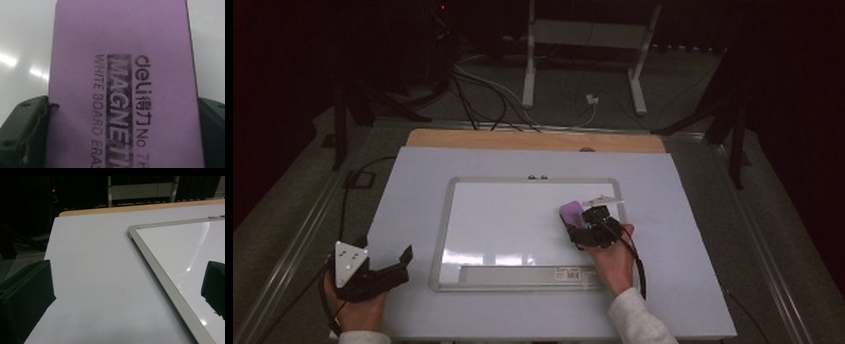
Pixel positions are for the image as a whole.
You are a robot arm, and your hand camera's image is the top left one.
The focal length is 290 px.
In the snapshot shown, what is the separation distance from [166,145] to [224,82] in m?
0.08

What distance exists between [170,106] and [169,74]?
0.033 ft

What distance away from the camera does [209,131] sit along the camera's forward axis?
8.3 cm

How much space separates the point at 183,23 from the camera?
0.314 ft

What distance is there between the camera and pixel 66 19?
9.9cm

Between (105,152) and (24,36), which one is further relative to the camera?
(24,36)

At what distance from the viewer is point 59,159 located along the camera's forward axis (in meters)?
0.08

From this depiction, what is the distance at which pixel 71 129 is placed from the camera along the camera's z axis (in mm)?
85

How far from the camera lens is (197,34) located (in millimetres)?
162

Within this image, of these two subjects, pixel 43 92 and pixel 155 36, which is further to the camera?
pixel 43 92

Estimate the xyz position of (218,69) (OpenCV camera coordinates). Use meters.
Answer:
(0.053, -0.007, 0.152)

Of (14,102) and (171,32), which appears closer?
(171,32)

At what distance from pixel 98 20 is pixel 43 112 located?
3.5 centimetres

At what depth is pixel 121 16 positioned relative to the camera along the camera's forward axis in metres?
0.10

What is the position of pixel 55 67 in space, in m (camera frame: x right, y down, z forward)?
(-0.018, -0.005, 0.093)

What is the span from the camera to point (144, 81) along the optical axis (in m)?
0.09

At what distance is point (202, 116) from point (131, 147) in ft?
0.07

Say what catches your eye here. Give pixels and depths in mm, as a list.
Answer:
- purple eraser [127,110]: 86 mm
